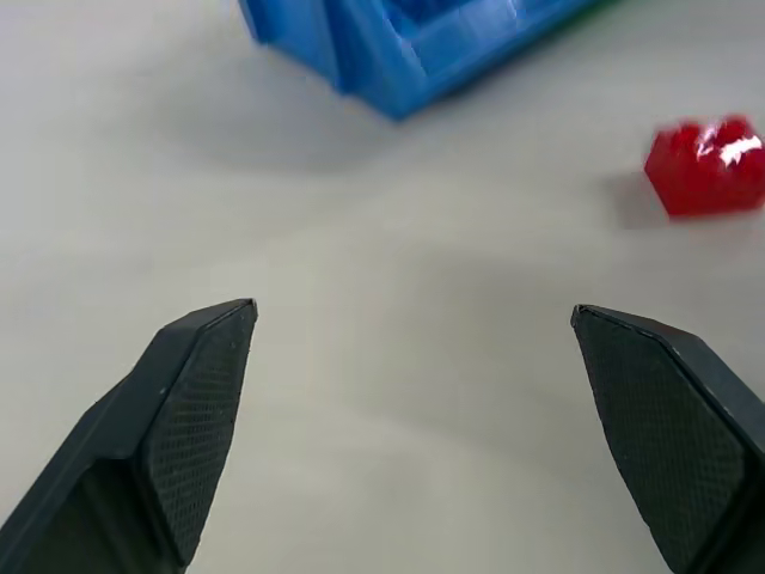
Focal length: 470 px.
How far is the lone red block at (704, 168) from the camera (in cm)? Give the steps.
Actual span ≈ 3.5 cm
Endpoints: (700, 123), (710, 216)
Span in the image = √((710 - 700)² + (216 - 123)²) = 94 px
Depth = focal length × actual span / span in the image = 470 × 3.5 / 94 = 17.5 cm
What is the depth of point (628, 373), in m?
0.080
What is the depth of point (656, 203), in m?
0.179
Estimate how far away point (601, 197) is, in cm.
18.5
